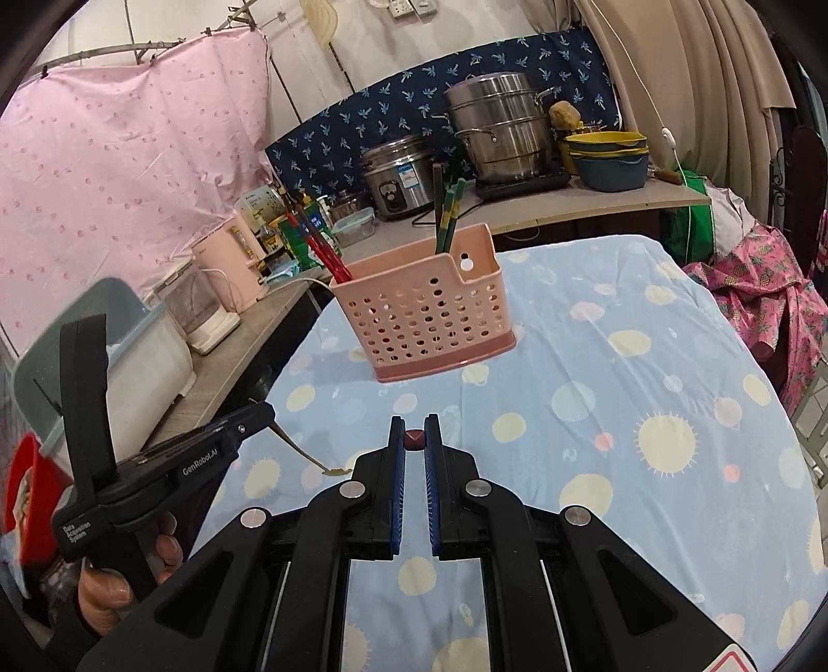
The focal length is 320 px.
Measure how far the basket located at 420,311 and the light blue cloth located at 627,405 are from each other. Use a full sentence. The basket located at 420,311 and the light blue cloth located at 627,405 sit about 240mm from each other.
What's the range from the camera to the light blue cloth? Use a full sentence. The z-distance from the camera to the light blue cloth is 260mm.
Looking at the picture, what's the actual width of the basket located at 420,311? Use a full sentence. From the image, the width of the basket located at 420,311 is estimated at 179mm.
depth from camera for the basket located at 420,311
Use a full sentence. From the look of it, the basket located at 420,311 is 351mm from the camera.
